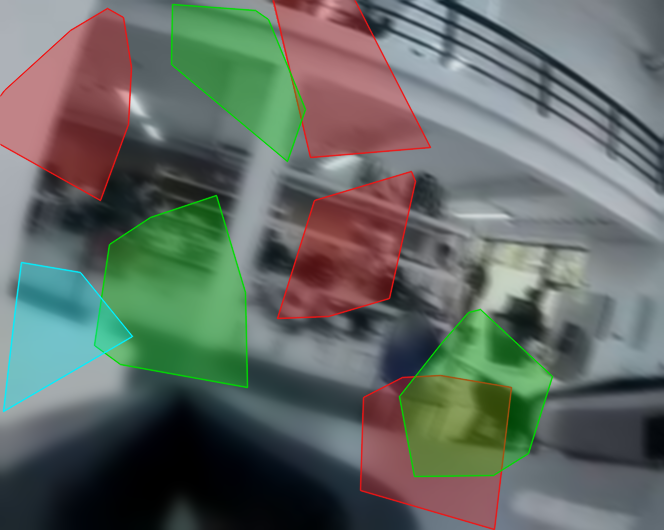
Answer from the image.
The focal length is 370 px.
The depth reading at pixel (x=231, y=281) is 2.79 m.
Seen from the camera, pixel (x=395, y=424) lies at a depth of 2.74 m.
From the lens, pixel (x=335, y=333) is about 3.28 m away.
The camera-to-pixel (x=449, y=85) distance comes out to 3.08 m.
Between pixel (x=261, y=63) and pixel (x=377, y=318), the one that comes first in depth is pixel (x=261, y=63).
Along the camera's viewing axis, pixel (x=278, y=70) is 2.64 m out.
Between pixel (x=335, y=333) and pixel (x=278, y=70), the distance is 2.17 m.
